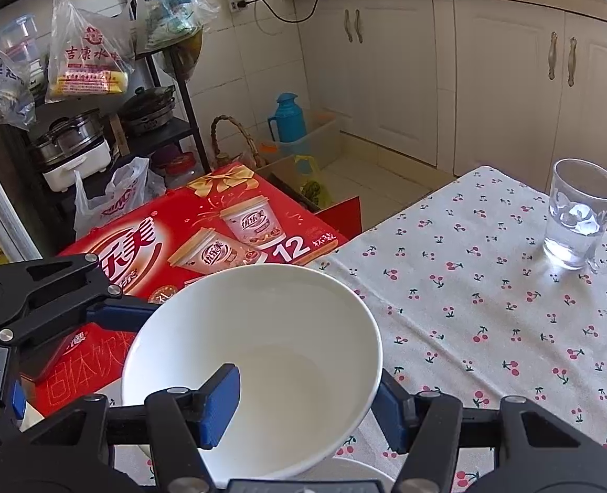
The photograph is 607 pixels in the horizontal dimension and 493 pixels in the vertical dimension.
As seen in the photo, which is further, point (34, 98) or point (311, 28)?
point (311, 28)

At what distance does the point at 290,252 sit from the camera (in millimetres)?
474

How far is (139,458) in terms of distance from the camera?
258mm

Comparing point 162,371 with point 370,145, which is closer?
point 162,371

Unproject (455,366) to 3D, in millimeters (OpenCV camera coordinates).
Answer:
(123, 95, 289)

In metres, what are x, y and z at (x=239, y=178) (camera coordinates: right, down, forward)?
(-0.106, -0.115, 0.640)

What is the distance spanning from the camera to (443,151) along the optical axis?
136.8 centimetres

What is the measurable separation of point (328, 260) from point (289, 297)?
0.801 ft

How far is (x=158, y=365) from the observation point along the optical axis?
0.150m

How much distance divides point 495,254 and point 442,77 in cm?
104.2

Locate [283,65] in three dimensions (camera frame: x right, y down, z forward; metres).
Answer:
(-0.093, -0.853, 1.704)

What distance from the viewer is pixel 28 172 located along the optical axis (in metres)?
1.062

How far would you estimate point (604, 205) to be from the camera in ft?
0.931

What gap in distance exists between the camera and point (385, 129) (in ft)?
5.155

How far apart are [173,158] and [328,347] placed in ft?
4.747

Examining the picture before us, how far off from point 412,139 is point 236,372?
1495 mm

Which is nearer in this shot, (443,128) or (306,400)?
(306,400)

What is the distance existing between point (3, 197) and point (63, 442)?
840mm

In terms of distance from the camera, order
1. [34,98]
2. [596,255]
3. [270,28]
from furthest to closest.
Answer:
1. [270,28]
2. [34,98]
3. [596,255]

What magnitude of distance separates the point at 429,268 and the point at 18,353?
353 millimetres

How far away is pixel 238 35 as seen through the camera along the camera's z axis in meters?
1.517

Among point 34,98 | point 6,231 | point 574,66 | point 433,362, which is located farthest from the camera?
point 34,98

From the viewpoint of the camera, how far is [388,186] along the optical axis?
5.162 feet
